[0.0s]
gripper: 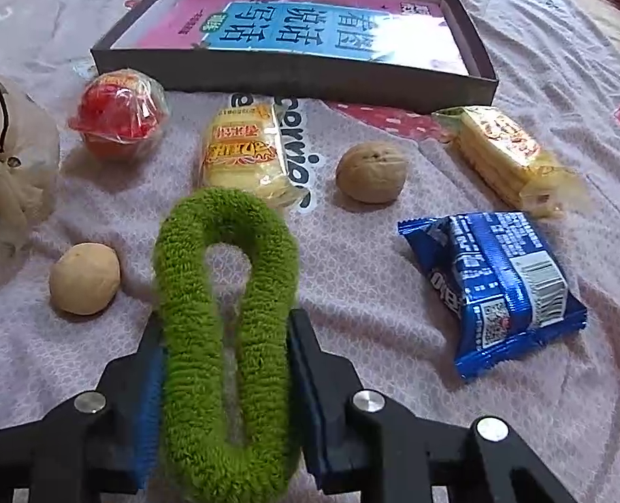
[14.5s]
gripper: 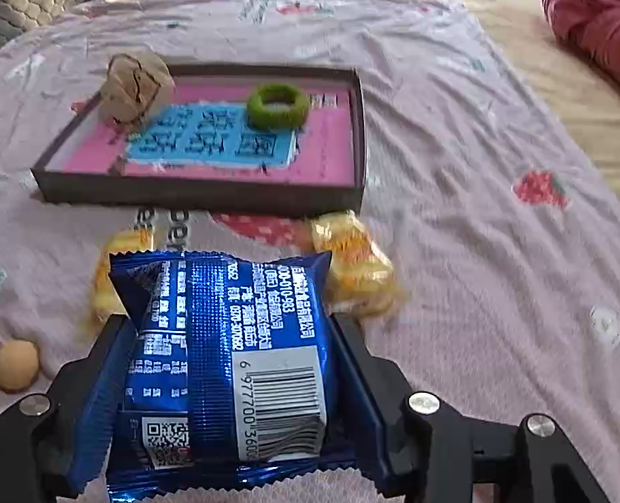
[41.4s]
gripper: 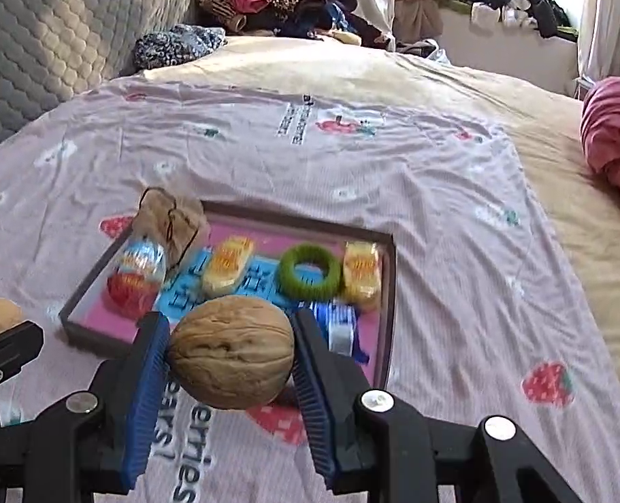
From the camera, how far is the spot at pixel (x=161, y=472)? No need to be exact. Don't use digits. Two hundred seventy-one millimetres.
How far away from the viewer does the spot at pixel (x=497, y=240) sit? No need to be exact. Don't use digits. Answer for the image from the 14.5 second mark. Three hundred nine millimetres.
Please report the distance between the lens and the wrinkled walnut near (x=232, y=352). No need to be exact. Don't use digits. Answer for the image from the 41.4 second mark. One hundred two millimetres.
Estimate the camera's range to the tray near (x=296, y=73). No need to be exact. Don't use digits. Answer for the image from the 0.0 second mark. Two hundred sixty-two millimetres.
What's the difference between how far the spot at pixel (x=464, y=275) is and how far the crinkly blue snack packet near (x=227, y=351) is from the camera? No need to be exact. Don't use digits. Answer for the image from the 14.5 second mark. One hundred eighty-six millimetres.
